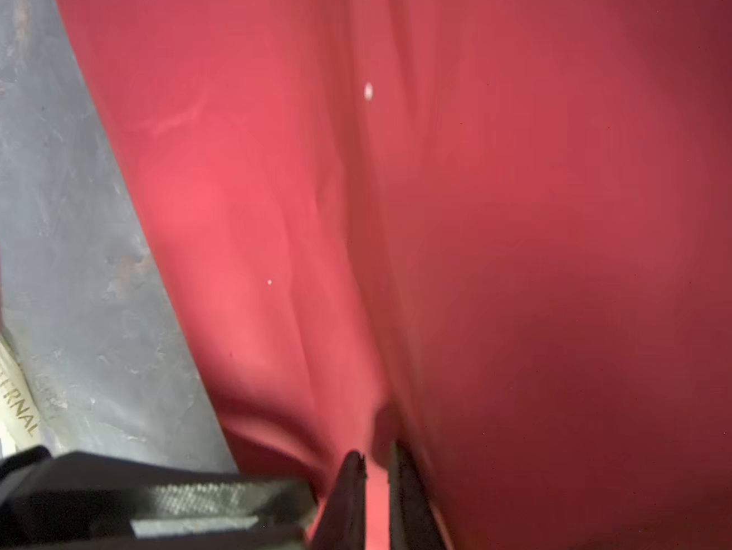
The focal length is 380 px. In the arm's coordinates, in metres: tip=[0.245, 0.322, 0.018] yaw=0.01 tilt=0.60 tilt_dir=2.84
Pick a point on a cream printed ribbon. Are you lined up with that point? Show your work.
Cream printed ribbon: at (10, 403)
Where the gripper would land if lowered straight down: (378, 462)
Offset right in the picture ≈ -0.314 m
Offset up in the picture ≈ -0.102 m, ignoring height (the point only appears above the landing spot because of the viewpoint)
Picture right, in the arm's axes = (cos(yaw), sin(yaw)) = (cos(0.01), sin(0.01)) = (1.000, 0.010)
Picture up, in the arm's axes = (-sin(yaw), cos(yaw)) = (-0.010, 1.000)
Move = offset right * picture right + offset up * picture up = -0.314 * (1.000, 0.010) + (-0.102) * (-0.010, 1.000) = (-0.313, -0.105) m
New position = tip + move = (0.245, 0.322) + (-0.313, -0.105) = (-0.068, 0.217) m
Distance to move = sqrt((-0.313)^2 + (-0.105)^2) = 0.330 m
Lined up (within 0.02 m)? 0.330 >= 0.02, so no
